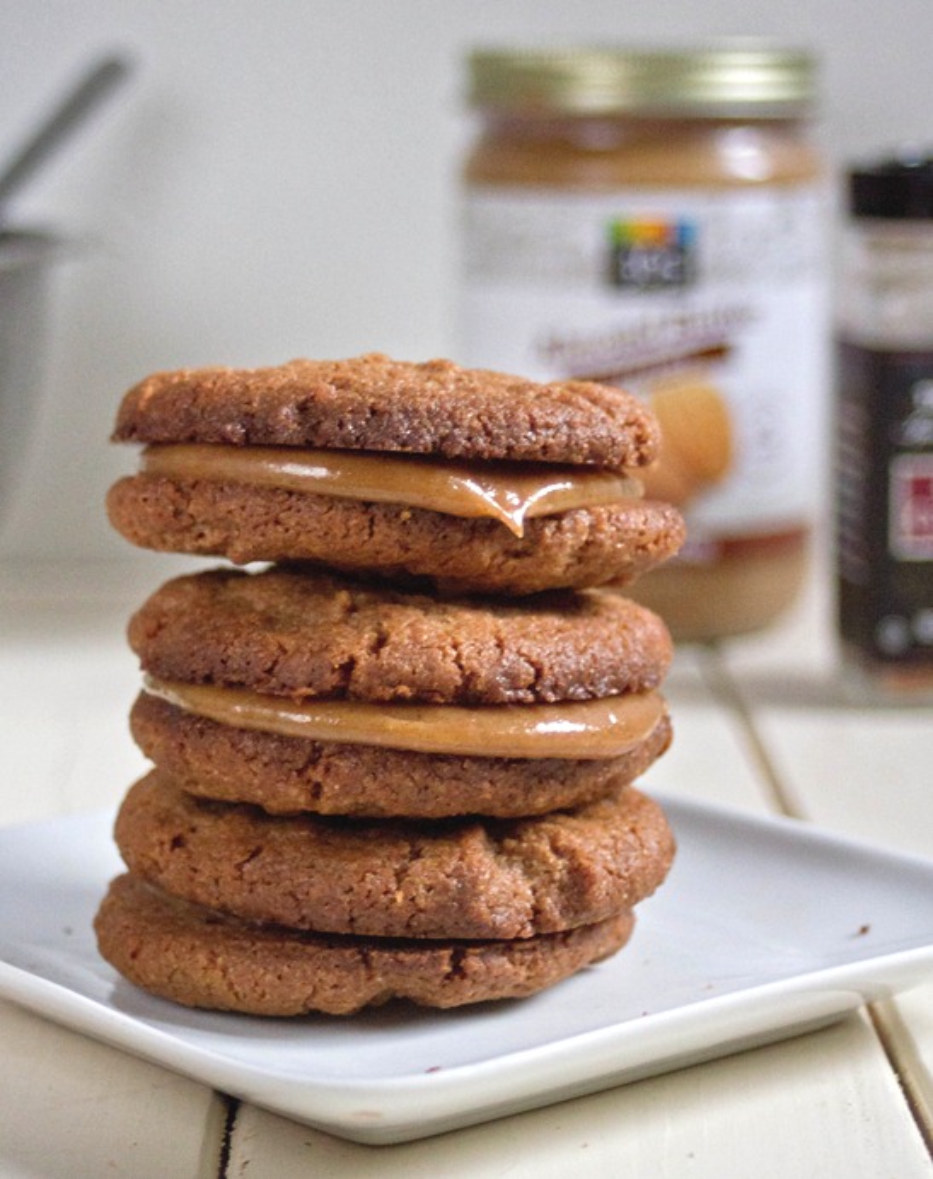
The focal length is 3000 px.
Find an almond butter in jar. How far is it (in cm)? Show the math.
Position in the image: (669, 284)
Opposite edges: (592, 53), (776, 616)
Span in pixels = √((776 − 592)² + (616 − 53)²) = 592 px
Physical span ≈ 11.6 cm
Depth = focal length × physical span ÷ span in pixels = 3000 × 11.6 ÷ 592 = 58.8 cm
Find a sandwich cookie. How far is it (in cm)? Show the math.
Position in the image: (394, 473)
Opposite edges: (118, 437), (681, 519)
Span in pixels = √((681 − 118)² + (519 − 437)²) = 569 px
Physical span ≈ 6.8 cm
Depth = focal length × physical span ÷ span in pixels = 3000 × 6.8 ÷ 569 = 35.9 cm
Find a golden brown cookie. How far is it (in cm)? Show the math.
Position in the image: (396, 864)
Opposite edges: (120, 848), (662, 874)
Span in pixels = √((662 − 120)² + (874 − 848)²) = 543 px
Physical span ≈ 6.6 cm
Depth = focal length × physical span ÷ span in pixels = 3000 × 6.6 ÷ 543 = 36.5 cm
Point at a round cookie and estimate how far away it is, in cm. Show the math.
Position in the image: (399, 536)
Opposite edges: (108, 511), (676, 551)
Span in pixels = √((676 − 108)² + (551 − 511)²) = 569 px
Physical span ≈ 6.9 cm
Depth = focal length × physical span ÷ span in pixels = 3000 × 6.9 ÷ 569 = 36.4 cm
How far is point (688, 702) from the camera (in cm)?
56.5
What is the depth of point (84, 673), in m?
0.587
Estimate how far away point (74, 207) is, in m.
0.681
